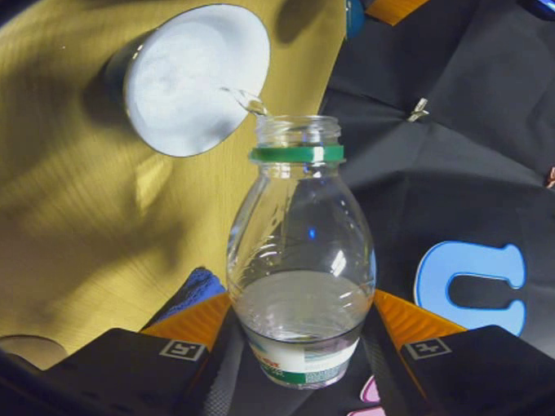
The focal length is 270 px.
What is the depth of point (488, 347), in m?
0.064
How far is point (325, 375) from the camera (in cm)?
11.6
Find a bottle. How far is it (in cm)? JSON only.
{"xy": [302, 262], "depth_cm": 9.5}
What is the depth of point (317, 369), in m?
0.110
